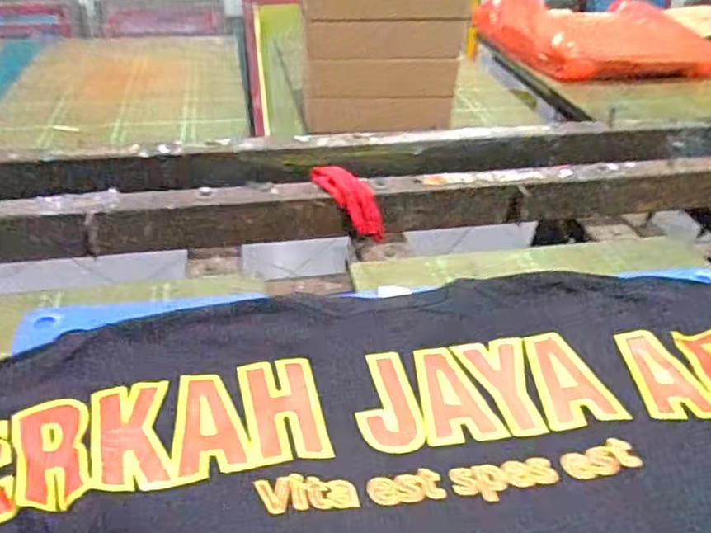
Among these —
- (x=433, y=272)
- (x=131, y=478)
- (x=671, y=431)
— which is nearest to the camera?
(x=131, y=478)

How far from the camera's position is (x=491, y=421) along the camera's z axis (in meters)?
0.472

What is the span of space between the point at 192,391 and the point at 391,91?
59.9 centimetres

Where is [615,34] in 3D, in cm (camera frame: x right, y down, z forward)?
(59.1, -52.8, 138.5)

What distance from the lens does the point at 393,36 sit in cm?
88.8

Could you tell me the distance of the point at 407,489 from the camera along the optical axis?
1.375 feet

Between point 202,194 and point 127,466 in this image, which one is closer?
point 127,466

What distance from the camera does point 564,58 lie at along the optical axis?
114.3 centimetres

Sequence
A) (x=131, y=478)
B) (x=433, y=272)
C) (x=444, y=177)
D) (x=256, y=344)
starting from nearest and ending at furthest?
1. (x=131, y=478)
2. (x=256, y=344)
3. (x=433, y=272)
4. (x=444, y=177)

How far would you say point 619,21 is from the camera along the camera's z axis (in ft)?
4.519

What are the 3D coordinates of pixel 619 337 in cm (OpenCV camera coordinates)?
(23.3, 6.3, 54.0)

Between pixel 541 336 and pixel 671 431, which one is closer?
pixel 671 431

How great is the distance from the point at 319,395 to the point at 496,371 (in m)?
0.150

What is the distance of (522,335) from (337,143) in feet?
1.270

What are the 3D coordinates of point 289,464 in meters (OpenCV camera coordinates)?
(-0.046, 0.138, 0.425)

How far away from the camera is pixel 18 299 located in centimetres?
57.7

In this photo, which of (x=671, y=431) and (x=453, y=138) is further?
(x=453, y=138)

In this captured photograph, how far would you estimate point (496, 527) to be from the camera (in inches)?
15.86

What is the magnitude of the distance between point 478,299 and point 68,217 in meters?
0.428

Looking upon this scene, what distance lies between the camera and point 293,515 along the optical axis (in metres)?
0.395

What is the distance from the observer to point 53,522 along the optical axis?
1.247ft

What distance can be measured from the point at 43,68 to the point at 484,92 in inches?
30.72

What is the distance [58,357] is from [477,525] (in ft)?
1.118
